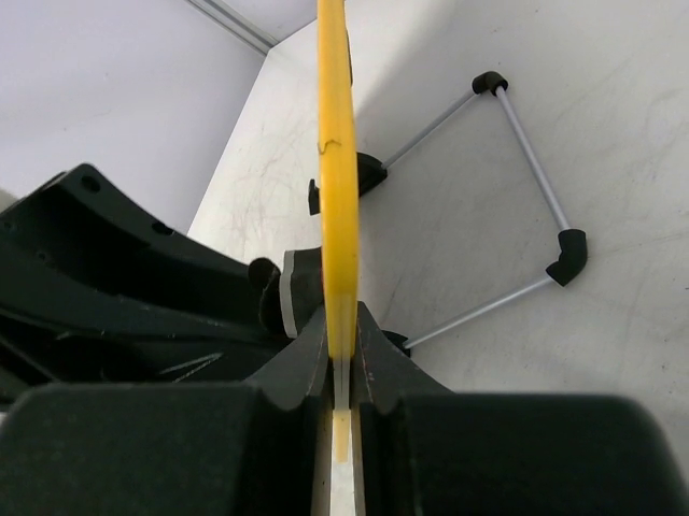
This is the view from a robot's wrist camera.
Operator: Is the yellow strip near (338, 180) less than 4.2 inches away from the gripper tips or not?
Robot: yep
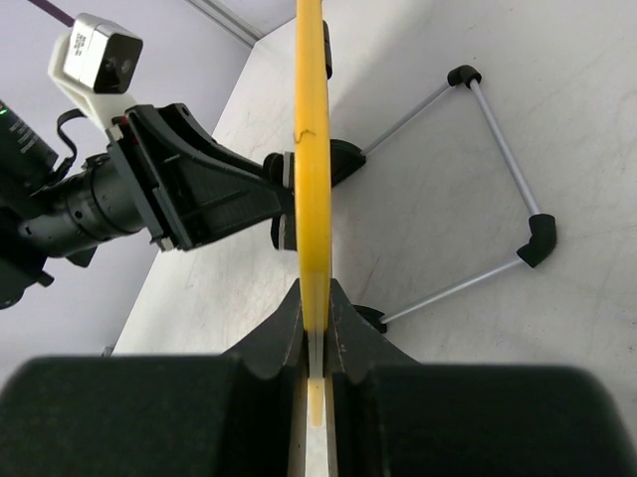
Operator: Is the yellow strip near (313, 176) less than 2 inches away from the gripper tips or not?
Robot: nope
